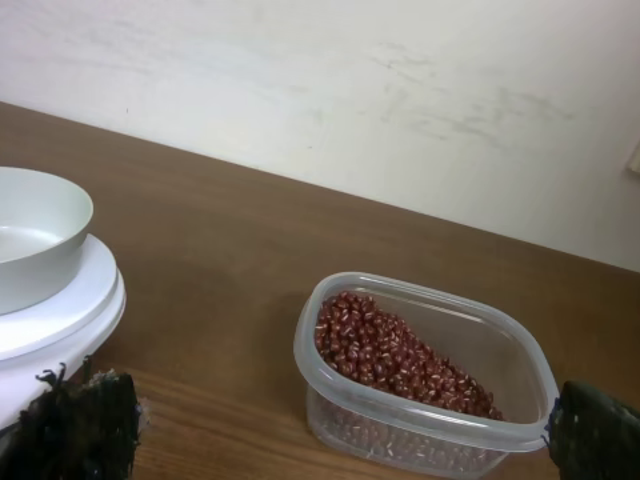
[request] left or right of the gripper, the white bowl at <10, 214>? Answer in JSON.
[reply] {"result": "left"}
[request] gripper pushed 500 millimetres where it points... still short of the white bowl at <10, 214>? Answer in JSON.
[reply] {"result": false}
